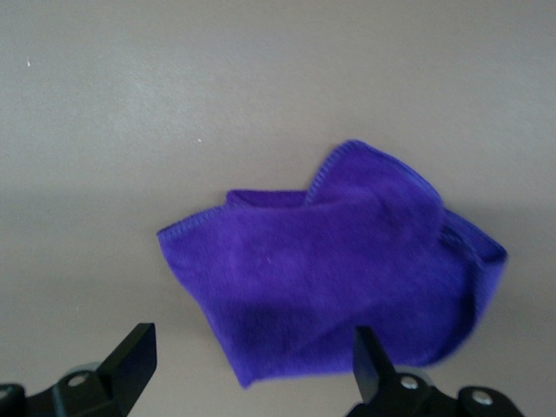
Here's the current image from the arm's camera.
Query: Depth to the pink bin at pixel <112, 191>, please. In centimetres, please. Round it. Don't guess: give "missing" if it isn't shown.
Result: missing
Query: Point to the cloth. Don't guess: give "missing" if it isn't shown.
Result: <334, 274>
